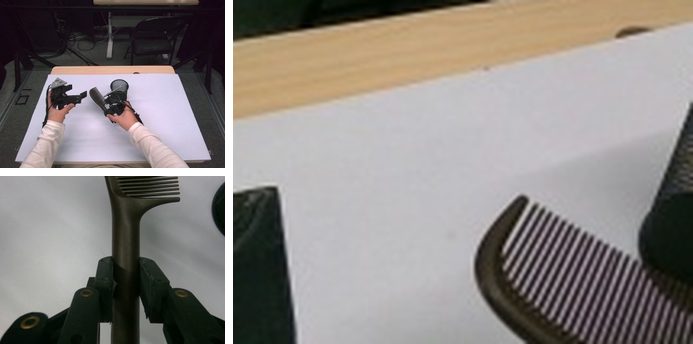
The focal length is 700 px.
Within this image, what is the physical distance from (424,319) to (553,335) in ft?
0.321

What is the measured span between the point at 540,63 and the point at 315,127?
0.468 feet

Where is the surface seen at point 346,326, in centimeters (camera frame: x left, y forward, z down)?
(4.4, 27.7, 6.0)

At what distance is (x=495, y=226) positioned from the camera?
0.724 feet

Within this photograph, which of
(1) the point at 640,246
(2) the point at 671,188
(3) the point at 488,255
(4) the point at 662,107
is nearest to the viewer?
(3) the point at 488,255

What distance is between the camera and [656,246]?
30.1 centimetres

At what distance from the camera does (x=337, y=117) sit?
371mm

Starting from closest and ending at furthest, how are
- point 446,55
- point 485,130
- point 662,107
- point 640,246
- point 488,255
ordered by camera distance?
point 488,255, point 640,246, point 485,130, point 662,107, point 446,55

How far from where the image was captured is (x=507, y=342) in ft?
0.907

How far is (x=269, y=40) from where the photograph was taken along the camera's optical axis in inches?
17.76

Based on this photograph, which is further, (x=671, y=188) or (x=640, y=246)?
(x=640, y=246)

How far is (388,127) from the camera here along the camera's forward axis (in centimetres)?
36.9

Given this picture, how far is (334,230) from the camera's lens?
1.030 feet

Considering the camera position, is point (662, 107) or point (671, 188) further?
point (662, 107)

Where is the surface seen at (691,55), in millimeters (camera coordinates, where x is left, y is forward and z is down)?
(-151, 451, -77)

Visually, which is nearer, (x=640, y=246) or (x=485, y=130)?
(x=640, y=246)

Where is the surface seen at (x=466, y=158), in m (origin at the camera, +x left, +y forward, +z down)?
(-0.003, 0.357, -0.006)

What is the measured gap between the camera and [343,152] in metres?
0.352

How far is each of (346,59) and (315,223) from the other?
0.518ft

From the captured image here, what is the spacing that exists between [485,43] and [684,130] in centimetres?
22.4

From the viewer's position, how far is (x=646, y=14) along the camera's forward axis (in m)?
0.527

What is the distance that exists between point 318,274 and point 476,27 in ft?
0.816
